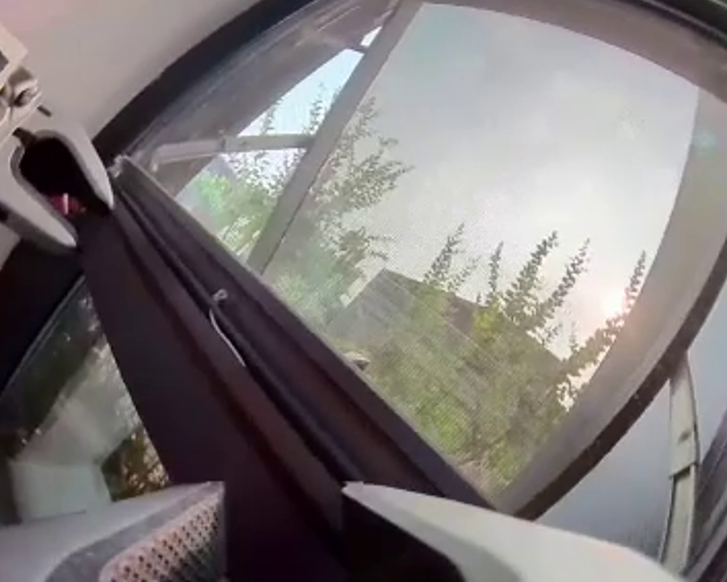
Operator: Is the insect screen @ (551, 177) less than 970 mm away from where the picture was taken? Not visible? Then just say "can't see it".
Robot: yes
